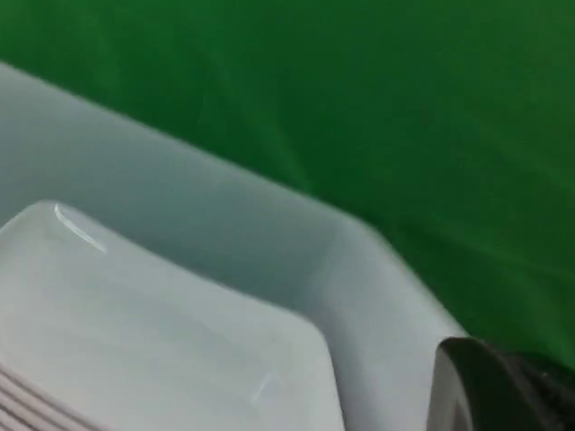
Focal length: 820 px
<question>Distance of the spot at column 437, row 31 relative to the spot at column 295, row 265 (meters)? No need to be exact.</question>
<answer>0.22 m</answer>
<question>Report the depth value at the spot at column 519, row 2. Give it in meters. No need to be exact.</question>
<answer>0.68 m</answer>
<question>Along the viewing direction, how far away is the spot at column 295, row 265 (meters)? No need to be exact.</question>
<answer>0.66 m</answer>
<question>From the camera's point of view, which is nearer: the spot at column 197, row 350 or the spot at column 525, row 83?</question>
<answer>The spot at column 197, row 350</answer>
